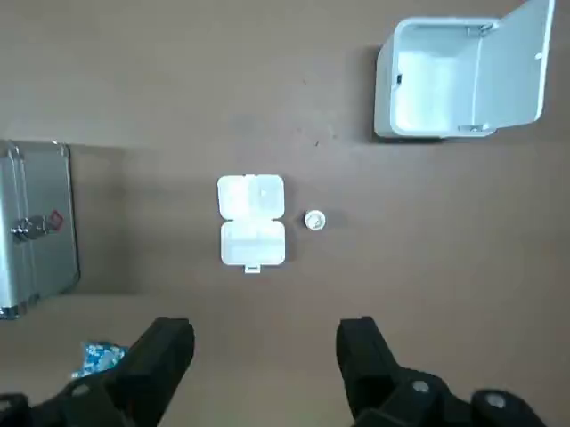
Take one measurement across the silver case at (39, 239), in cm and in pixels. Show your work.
True size ≈ 23.7 cm
Endpoints: (39, 142), (39, 299)
Size in pixels = 299 - 142 = 157 px
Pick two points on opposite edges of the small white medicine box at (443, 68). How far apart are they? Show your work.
True size ≈ 21.7 cm
Endpoints: (377, 68), (545, 68)
Size in pixels = 545 - 377 = 168 px
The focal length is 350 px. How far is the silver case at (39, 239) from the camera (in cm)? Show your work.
Distance from the camera = focal length × true size / size in pixels = 350 × 23.7 / 157 = 52.8 cm
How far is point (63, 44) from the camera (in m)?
0.558
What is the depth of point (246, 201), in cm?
58.5
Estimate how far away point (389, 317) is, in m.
0.637
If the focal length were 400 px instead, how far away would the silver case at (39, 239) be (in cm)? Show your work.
Distance from the camera = focal length × true size / size in pixels = 400 × 23.7 / 157 = 60.4 cm
